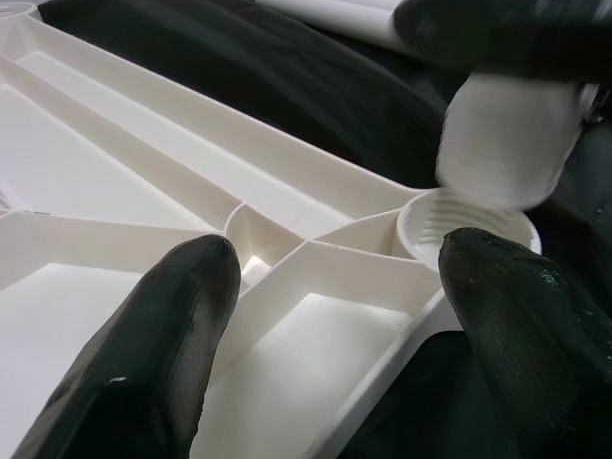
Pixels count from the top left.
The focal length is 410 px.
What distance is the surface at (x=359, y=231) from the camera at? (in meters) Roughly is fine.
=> The z-distance from the camera to the surface at (x=359, y=231) is 0.18 m.
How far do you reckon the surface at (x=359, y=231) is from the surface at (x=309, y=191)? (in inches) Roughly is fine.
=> The surface at (x=359, y=231) and the surface at (x=309, y=191) are 2 in apart.
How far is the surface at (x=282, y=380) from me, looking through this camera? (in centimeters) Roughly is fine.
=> The range from the camera to the surface at (x=282, y=380) is 16 cm.
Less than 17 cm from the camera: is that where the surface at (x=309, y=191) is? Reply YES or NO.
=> NO
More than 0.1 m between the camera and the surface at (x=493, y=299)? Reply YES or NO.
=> NO
